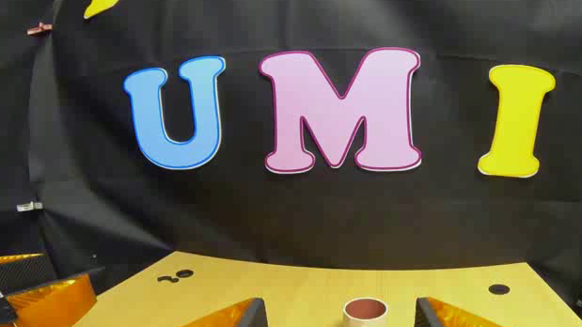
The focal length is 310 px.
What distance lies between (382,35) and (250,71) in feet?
1.020

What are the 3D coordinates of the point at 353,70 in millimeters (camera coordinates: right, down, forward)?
(131, -228, 615)

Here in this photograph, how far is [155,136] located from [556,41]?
1.062m

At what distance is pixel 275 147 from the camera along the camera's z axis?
0.699 meters

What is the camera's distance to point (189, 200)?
2.691 ft

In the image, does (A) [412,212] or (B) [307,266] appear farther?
(B) [307,266]

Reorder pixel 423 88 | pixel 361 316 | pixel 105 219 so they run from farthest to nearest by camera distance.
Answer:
1. pixel 105 219
2. pixel 423 88
3. pixel 361 316

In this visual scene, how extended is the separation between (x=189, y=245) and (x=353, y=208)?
55.9 centimetres

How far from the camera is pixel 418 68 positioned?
57.9 cm

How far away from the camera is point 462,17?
1.706ft

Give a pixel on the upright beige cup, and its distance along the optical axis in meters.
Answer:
(364,324), 0.413 meters

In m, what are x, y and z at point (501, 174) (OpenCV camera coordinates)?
(0.486, 0.028, 0.581)

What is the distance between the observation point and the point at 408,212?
2.179ft

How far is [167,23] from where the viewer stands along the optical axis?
2.306ft

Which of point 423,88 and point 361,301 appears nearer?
point 361,301

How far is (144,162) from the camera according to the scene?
2.649ft

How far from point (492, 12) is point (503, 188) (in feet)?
1.568

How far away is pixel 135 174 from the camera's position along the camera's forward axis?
829mm
